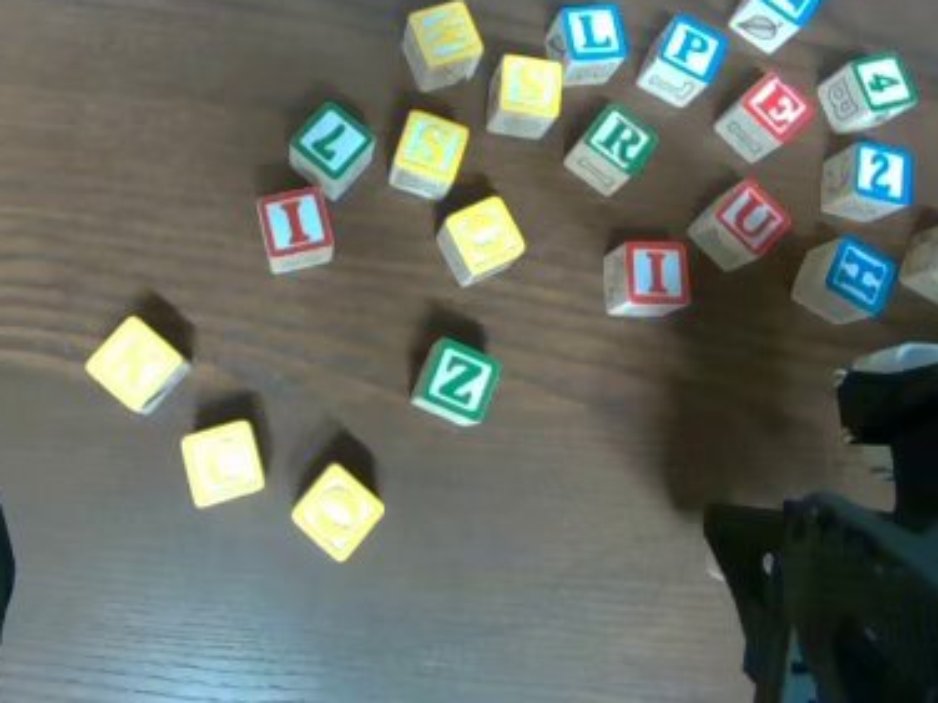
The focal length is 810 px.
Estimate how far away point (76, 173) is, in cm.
39.7
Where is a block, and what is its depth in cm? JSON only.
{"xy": [779, 3], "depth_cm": 42.7}
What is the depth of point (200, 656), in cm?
35.0
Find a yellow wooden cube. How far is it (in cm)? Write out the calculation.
Position in the image: (338, 514)
Edges: (309, 488), (364, 535)
Size in pixels = √((364 − 309)² + (535 − 488)²) = 72 px
True size ≈ 3.0 cm
Distance = focal length × true size ÷ size in pixels = 810 × 3.0 ÷ 72 = 33.8 cm
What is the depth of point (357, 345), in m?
0.390
